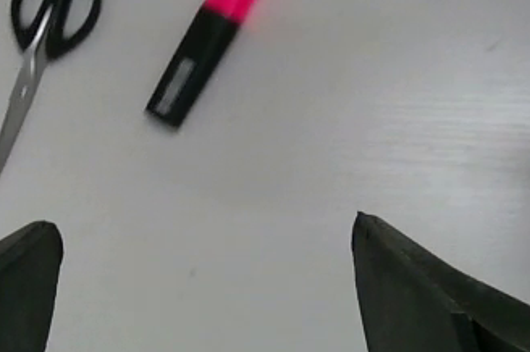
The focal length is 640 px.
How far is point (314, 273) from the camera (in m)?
0.34
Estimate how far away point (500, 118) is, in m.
0.34
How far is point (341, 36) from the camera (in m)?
0.37
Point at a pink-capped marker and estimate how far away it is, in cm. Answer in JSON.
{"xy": [212, 31], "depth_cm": 37.2}
